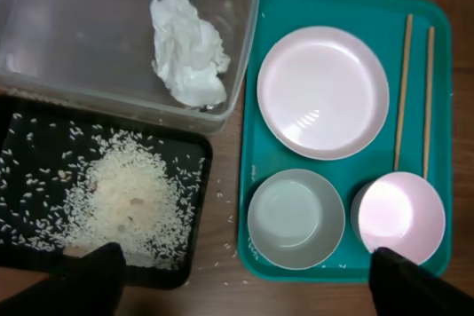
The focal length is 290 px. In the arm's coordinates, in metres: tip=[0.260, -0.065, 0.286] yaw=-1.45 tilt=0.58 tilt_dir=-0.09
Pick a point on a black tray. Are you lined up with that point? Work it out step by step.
Black tray: pixel (0, 130)
Spot straight below the gripper: (217, 206)
Error right in the picture ≈ -0.266 m
Error up in the picture ≈ 0.092 m
Picture right, in the arm's axes = (cos(yaw), sin(yaw)) = (cos(-1.45), sin(-1.45)) = (0.121, -0.993)
Picture up, in the arm's axes = (-sin(yaw), cos(yaw)) = (0.993, 0.121)
Move = error right × picture right + error up × picture up = -0.266 × (0.121, -0.993) + 0.092 × (0.993, 0.121) = (0.059, 0.275) m
New position = tip + move = (0.260, -0.065) + (0.059, 0.275) = (0.319, 0.210) m
Distance to move = √(0.059² + 0.275²) = 0.281 m
Lined up (within 0.02 m)? 0.281 ≥ 0.02, so no
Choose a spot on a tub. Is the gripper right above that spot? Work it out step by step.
Tub: pixel (80, 50)
Spot straight below the gripper: (217, 206)
Error right in the picture ≈ -0.182 m
Error up in the picture ≈ 0.200 m
Picture right, in the arm's axes = (cos(yaw), sin(yaw)) = (cos(-1.45), sin(-1.45)) = (0.121, -0.993)
Picture up, in the arm's axes = (-sin(yaw), cos(yaw)) = (0.993, 0.121)
Move = error right × picture right + error up × picture up = -0.182 × (0.121, -0.993) + 0.200 × (0.993, 0.121) = (0.177, 0.205) m
New position = tip + move = (0.260, -0.065) + (0.177, 0.205) = (0.437, 0.140) m
Distance to move = √(0.177² + 0.205²) = 0.271 m
Lined up (within 0.02 m)? 0.271 ≥ 0.02, so no
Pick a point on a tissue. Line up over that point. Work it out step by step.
Tissue: pixel (189, 50)
Spot straight below the gripper: (217, 206)
Error right in the picture ≈ -0.038 m
Error up in the picture ≈ 0.183 m
Picture right, in the arm's axes = (cos(yaw), sin(yaw)) = (cos(-1.45), sin(-1.45)) = (0.121, -0.993)
Picture up, in the arm's axes = (-sin(yaw), cos(yaw)) = (0.993, 0.121)
Move = error right × picture right + error up × picture up = -0.038 × (0.121, -0.993) + 0.183 × (0.993, 0.121) = (0.177, 0.060) m
New position = tip + move = (0.260, -0.065) + (0.177, 0.060) = (0.437, -0.005) m
Distance to move = √(0.177² + 0.060²) = 0.187 m
Lined up before moving (within 0.02 m)? 0.187 ≥ 0.02, so no
